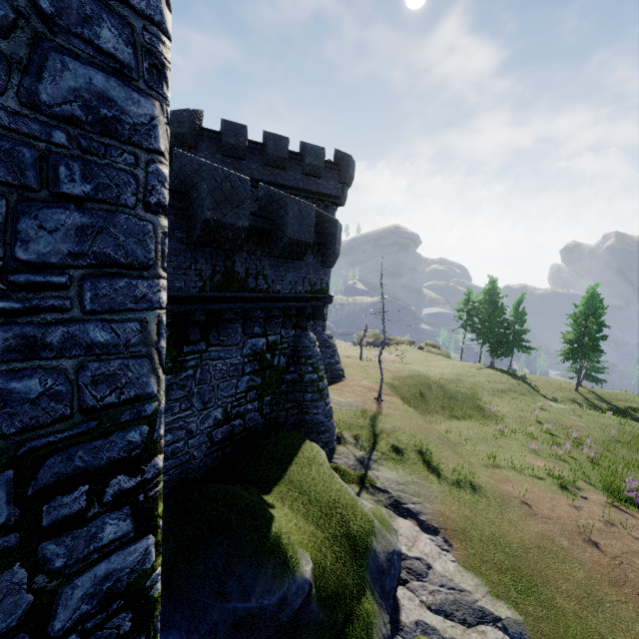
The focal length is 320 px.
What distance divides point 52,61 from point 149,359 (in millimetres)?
2073

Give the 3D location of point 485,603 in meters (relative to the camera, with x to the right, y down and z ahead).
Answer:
(4.41, 7.54, 8.48)

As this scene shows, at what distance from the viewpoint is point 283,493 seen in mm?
9352

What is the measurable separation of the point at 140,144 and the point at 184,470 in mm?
9403

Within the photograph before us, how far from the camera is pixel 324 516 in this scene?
8844 millimetres

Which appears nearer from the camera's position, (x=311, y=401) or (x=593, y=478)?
(x=311, y=401)

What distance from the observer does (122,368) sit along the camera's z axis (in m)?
2.54

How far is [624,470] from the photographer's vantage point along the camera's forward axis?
18.3 m

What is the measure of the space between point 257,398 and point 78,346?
9678 millimetres

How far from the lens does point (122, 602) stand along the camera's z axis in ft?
9.20

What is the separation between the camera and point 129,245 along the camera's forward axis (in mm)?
2455

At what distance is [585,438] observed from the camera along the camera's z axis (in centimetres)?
2206

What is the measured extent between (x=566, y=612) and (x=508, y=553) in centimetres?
166

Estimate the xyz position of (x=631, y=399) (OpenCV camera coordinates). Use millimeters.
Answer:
(37720, 9717, 38625)

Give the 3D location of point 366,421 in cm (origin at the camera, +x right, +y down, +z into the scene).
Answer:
(243, 525, 1638)

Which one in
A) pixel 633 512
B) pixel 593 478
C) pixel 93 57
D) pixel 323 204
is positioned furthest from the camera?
pixel 323 204

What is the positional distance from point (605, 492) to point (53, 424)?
18.9 meters

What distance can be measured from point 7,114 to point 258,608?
8690 mm

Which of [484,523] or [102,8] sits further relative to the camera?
[484,523]

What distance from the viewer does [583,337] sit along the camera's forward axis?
3944cm

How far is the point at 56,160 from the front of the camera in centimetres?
203

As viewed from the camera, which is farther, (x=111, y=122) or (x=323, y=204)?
(x=323, y=204)

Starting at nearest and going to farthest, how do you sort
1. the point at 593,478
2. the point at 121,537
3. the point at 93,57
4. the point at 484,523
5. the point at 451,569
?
the point at 93,57 → the point at 121,537 → the point at 451,569 → the point at 484,523 → the point at 593,478
